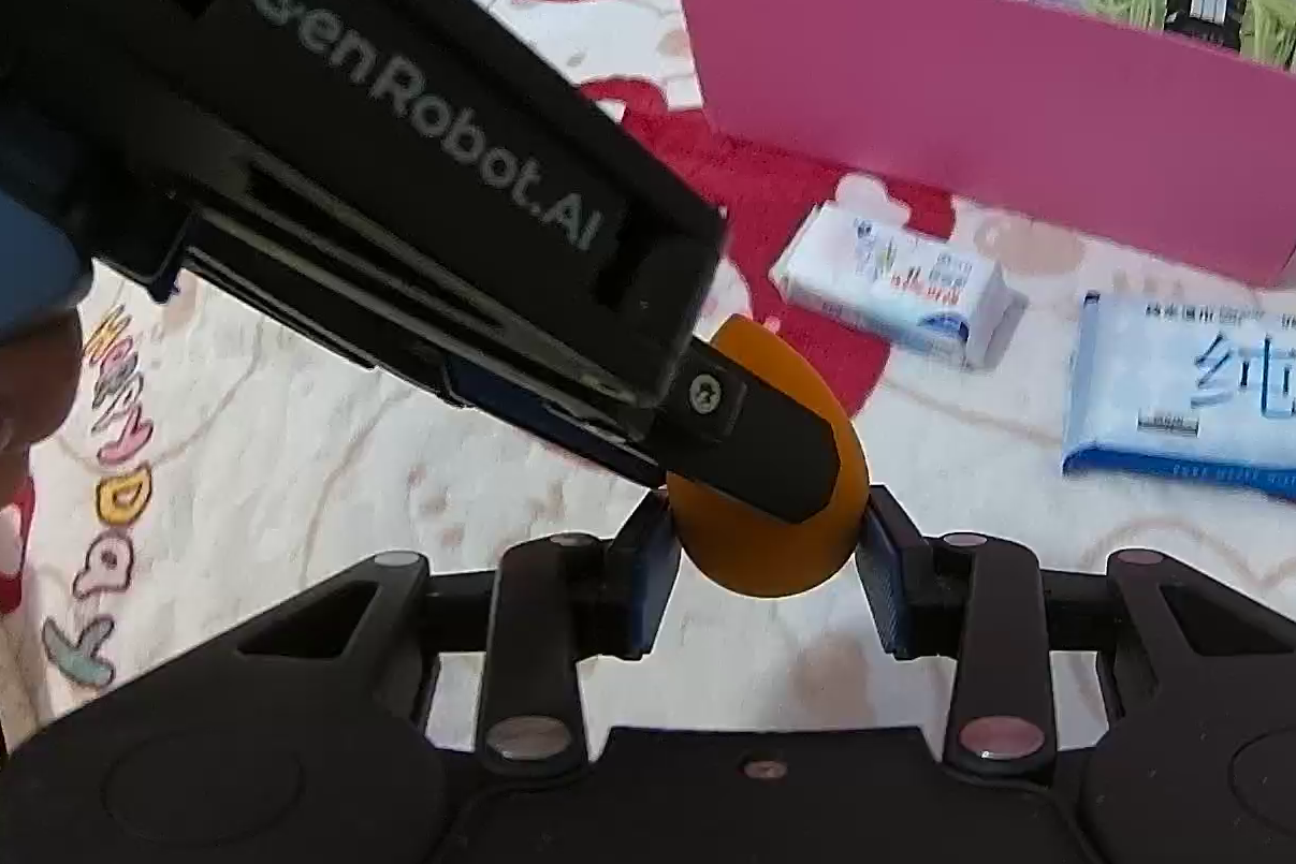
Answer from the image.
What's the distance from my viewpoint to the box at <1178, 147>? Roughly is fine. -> 272 millimeters
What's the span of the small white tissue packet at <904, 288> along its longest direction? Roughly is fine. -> 88 millimeters
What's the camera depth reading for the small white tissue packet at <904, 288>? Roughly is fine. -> 301 millimeters
